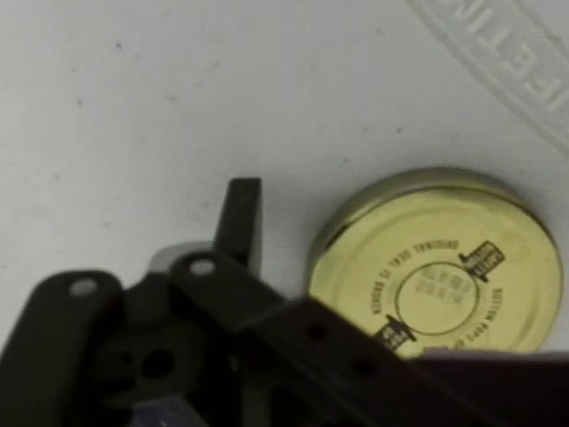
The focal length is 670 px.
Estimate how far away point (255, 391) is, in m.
0.10
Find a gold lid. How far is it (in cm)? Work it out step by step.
Position in the image: (435, 270)
Endpoints: (313, 268), (558, 258)
Apparent size = √((558 − 313)² + (268 − 258)²) = 245 px
Physical size ≈ 6.2 cm
Depth = focal length × physical size ÷ apparent size = 670 × 6.2 ÷ 245 = 17.0 cm
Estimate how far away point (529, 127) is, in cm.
16.3
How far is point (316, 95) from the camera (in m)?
0.15
